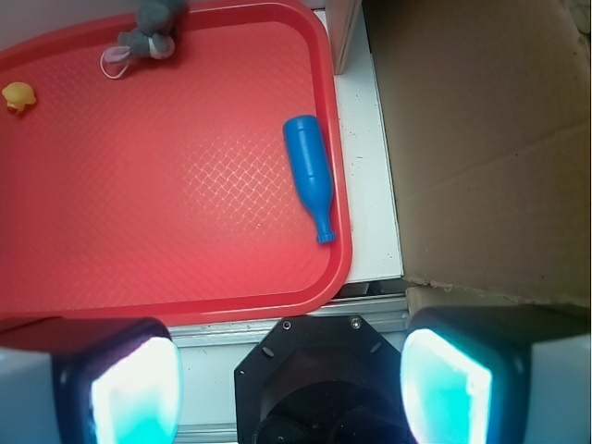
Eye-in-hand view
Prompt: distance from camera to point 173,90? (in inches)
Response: 11.6 inches.

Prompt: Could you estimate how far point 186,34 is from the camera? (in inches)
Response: 11.8 inches.

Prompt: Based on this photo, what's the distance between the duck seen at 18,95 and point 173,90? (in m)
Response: 0.165 metres.

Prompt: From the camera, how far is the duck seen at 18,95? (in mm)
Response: 286 millimetres.

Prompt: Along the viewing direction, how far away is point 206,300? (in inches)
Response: 11.2 inches.

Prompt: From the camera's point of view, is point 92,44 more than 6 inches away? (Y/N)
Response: Y.

